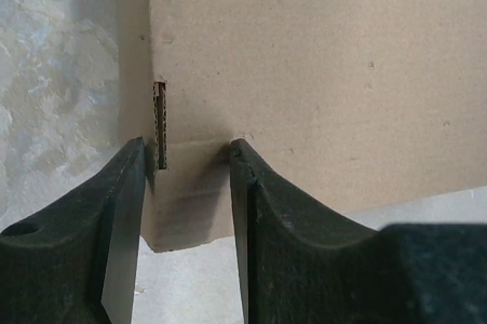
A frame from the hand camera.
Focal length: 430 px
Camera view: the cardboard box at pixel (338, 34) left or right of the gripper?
In the photo, the cardboard box at pixel (338, 34) is found to the right of the gripper.
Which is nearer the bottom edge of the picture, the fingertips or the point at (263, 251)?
The point at (263, 251) is closer to the bottom edge than the fingertips.
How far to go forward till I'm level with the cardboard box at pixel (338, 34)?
The forward distance from the fingertips along the gripper's axis to the cardboard box at pixel (338, 34) is 4.0 cm.
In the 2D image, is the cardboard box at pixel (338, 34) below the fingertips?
No.
